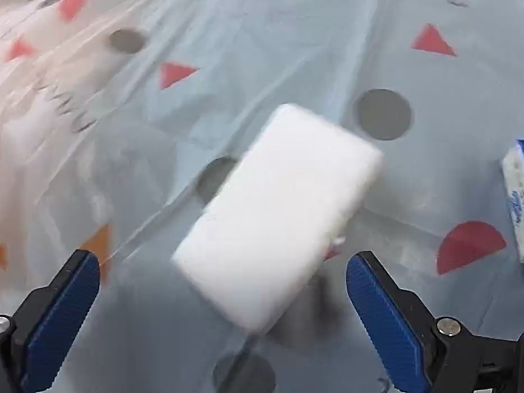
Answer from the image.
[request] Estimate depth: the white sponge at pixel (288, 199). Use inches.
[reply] I'd estimate 5.7 in.
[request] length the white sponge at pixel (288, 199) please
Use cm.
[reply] Roughly 9.6 cm.
